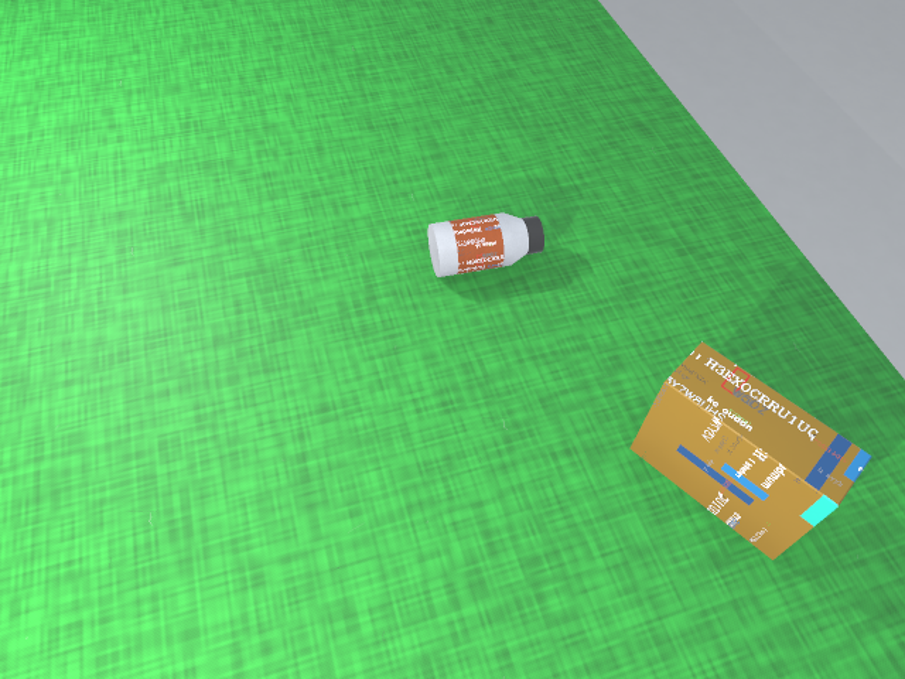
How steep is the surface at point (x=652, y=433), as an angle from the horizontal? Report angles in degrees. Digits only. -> 90
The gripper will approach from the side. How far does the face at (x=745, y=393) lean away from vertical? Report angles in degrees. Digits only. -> 90
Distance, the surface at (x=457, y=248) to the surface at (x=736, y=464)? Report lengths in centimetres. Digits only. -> 25.4
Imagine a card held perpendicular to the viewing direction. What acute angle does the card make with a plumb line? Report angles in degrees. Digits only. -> 54
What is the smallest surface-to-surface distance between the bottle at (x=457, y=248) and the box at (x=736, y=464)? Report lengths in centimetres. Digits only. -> 16.0
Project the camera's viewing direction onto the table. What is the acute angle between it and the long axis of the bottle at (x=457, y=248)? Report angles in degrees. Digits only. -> 74
